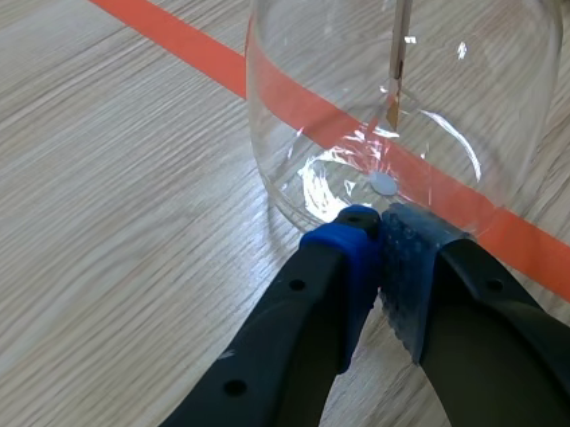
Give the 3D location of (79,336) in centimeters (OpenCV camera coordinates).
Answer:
(-6.5, 3.9, 17.5)

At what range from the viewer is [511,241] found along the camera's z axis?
177 millimetres

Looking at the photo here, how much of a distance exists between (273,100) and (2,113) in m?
0.150

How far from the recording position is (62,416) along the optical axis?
0.527ft

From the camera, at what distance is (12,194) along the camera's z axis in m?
0.214

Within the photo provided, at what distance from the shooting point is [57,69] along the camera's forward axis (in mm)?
258

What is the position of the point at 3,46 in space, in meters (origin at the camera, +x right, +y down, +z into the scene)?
(-0.138, -0.083, 0.272)

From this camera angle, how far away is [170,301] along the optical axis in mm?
179

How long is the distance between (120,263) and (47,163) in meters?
0.063

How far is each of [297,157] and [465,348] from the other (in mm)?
82

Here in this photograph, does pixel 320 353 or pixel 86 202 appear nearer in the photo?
pixel 320 353

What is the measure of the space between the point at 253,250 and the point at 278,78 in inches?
2.54

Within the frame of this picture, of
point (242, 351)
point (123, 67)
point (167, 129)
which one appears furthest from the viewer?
point (123, 67)

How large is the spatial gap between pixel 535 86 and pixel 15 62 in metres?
0.235

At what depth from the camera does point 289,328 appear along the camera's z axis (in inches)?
3.12

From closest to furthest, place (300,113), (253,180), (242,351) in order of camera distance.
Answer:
(242,351), (300,113), (253,180)

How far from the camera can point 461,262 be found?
9.3 cm

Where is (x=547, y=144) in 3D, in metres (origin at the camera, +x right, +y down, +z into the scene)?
(0.105, -0.028, 0.202)

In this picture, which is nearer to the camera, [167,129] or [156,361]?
[156,361]

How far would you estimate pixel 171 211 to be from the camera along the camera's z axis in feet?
0.658

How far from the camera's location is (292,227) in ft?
0.625

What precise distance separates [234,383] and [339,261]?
3.6cm
